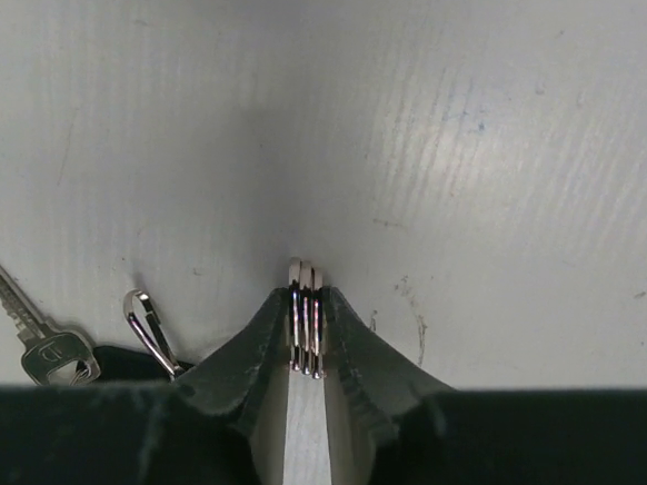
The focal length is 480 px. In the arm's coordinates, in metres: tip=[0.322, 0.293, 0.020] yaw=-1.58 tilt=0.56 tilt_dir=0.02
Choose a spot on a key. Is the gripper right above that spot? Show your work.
Key: pixel (55, 348)
Going straight down, the gripper lands at: (305, 293)
Error right in the picture ≈ -0.083 m
Error up in the picture ≈ -0.020 m
Picture right, in the arm's axes = (cos(yaw), sin(yaw)) = (cos(-1.58), sin(-1.58)) = (-0.009, -1.000)
Picture up, in the arm's axes = (-sin(yaw), cos(yaw)) = (1.000, -0.009)
Move = error right × picture right + error up × picture up = -0.083 × (-0.009, -1.000) + (-0.020) × (1.000, -0.009) = (-0.019, 0.083) m
Target = tip + move = (0.322, 0.293) + (-0.019, 0.083) = (0.303, 0.376) m
Length of the move = √((-0.019)² + 0.083²) = 0.085 m
Lined up (within 0.02 m)? 0.085 ≥ 0.02, so no
